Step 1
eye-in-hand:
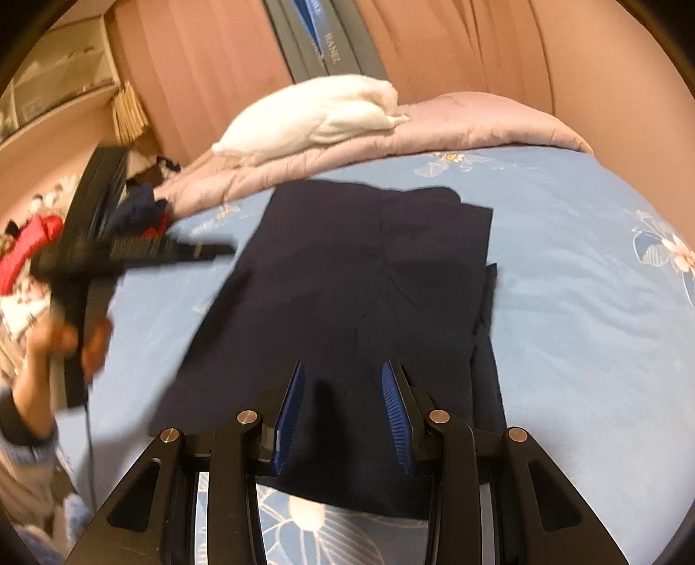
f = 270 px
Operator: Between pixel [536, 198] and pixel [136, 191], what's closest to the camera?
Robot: Pixel [536, 198] and pixel [136, 191] differ in depth, and the closer of them is pixel [536, 198].
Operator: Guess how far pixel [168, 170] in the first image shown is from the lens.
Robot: Pixel [168, 170] in the first image shown lies at roughly 96.3 centimetres from the camera.
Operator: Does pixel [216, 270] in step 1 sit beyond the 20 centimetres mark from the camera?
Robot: yes
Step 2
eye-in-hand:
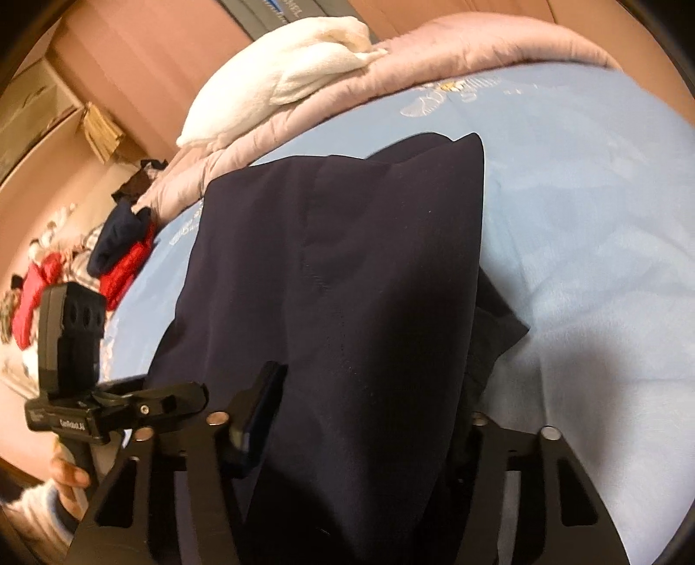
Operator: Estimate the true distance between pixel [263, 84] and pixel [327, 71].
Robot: Going straight from pixel [263, 84] to pixel [327, 71] covers 11.2 centimetres.
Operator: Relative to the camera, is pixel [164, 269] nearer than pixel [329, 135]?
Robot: no
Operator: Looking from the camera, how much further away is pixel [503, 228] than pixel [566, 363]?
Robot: In this image, pixel [503, 228] is behind pixel [566, 363] by roughly 4.4 centimetres.
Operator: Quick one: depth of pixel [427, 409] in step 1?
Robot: Pixel [427, 409] in step 1 sits 7.7 centimetres from the camera.
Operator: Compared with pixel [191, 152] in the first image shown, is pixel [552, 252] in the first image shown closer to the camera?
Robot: yes
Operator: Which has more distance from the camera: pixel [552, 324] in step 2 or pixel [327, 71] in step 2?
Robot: When pixel [327, 71] in step 2 and pixel [552, 324] in step 2 are compared by camera distance, the farther is pixel [327, 71] in step 2.
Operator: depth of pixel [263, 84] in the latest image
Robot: In camera coordinates, pixel [263, 84] in the latest image has a depth of 32.8 centimetres.
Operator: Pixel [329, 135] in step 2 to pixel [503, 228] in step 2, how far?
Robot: Taking depth into account, pixel [329, 135] in step 2 and pixel [503, 228] in step 2 are 28.9 centimetres apart.
